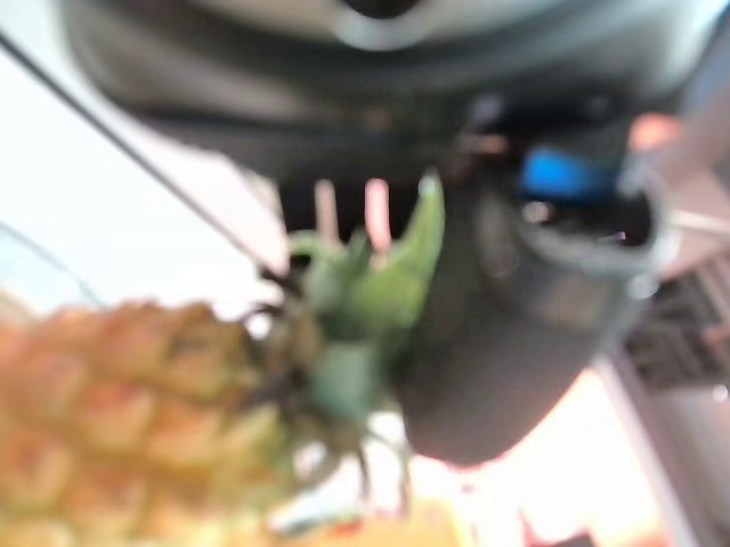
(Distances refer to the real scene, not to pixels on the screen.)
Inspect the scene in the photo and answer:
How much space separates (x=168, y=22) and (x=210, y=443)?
0.240 feet

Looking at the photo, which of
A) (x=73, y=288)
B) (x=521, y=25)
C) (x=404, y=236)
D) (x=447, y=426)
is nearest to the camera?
(x=521, y=25)

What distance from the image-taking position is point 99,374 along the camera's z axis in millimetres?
68

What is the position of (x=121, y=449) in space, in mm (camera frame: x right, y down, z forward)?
(-50, 31, 66)

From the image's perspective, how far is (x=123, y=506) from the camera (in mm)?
64

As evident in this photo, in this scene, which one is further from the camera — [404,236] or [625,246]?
[404,236]

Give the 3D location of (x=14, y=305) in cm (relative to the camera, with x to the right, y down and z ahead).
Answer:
(-15.1, 0.7, 14.0)

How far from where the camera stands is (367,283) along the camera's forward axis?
0.087 metres

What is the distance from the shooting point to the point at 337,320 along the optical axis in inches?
3.48

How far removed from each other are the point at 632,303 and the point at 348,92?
0.047 m

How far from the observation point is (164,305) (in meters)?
0.081

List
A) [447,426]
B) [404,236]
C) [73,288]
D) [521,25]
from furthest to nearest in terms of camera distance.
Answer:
1. [73,288]
2. [404,236]
3. [447,426]
4. [521,25]

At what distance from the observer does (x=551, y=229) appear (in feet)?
0.169

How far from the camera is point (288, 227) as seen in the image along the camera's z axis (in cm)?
10.5

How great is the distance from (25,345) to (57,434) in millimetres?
19

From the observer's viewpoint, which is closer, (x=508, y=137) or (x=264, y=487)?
(x=508, y=137)

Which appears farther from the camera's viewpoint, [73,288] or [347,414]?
[73,288]

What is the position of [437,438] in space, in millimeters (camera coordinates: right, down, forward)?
(12, 32, 73)

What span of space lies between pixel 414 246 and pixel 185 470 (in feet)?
0.220

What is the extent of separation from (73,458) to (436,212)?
0.081m

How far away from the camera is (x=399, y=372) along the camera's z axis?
0.259 ft

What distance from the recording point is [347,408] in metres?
0.085

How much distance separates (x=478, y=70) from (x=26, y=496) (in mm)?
99
